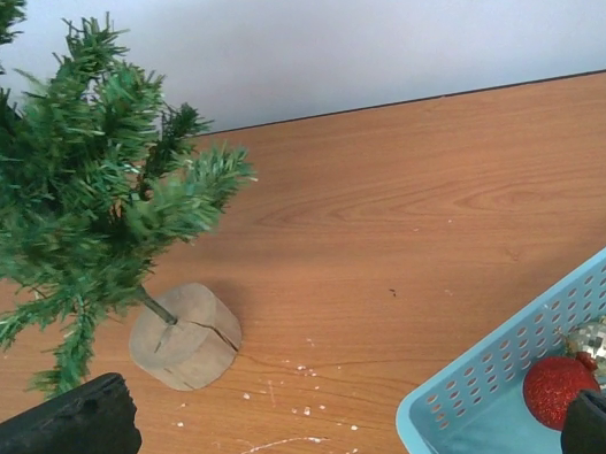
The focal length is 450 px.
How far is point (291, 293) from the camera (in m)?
0.47
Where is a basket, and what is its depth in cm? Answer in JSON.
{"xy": [468, 431], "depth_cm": 32.8}
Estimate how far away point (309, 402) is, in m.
0.39
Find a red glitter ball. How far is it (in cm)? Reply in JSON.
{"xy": [555, 379], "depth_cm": 29.0}
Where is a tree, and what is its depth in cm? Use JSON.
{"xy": [96, 181], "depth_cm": 27.8}
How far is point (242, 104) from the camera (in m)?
0.70
